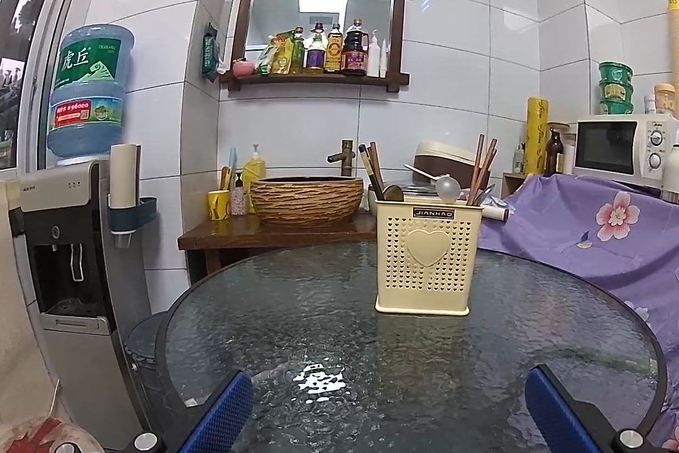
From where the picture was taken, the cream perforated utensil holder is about 45.3 cm away.
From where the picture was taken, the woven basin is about 96.4 cm away.
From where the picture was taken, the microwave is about 90.9 cm away.
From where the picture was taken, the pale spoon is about 46.6 cm away.
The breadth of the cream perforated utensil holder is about 13.0 cm.
